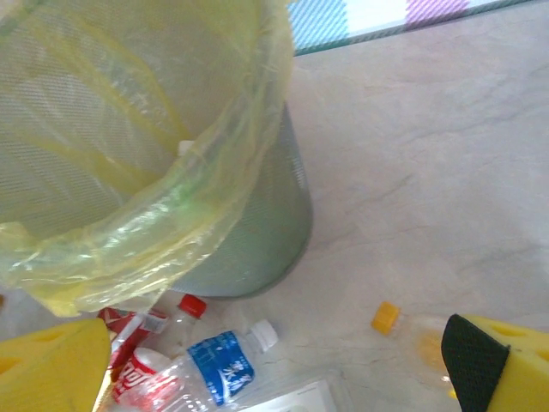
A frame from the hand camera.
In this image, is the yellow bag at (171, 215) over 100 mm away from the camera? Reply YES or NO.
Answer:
YES
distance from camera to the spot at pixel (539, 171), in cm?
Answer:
37.9 cm
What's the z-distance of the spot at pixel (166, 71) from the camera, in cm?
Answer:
36.3 cm
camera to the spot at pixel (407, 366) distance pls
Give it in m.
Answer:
0.339 m
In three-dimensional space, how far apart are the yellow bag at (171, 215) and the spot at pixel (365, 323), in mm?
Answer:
280 mm
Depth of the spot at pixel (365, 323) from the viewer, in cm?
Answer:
36.6 cm
